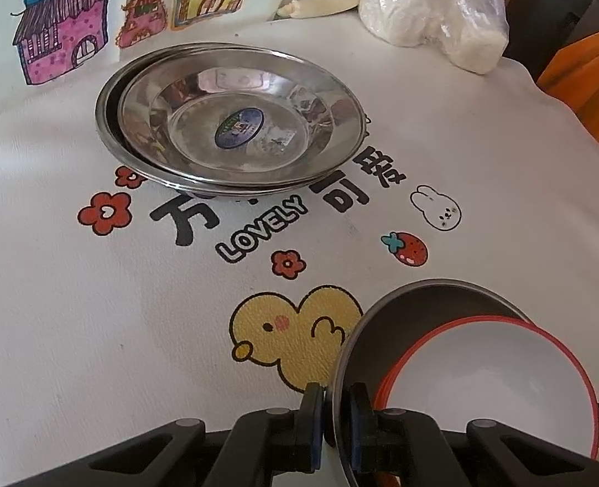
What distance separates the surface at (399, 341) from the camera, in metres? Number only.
0.160
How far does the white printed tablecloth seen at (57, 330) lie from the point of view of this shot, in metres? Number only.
0.171
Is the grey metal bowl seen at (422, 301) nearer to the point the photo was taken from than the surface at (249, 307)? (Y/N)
Y
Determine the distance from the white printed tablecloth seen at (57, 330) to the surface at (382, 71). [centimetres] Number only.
37.5
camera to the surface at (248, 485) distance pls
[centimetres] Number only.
6.4
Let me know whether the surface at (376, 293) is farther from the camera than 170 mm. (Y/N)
Y
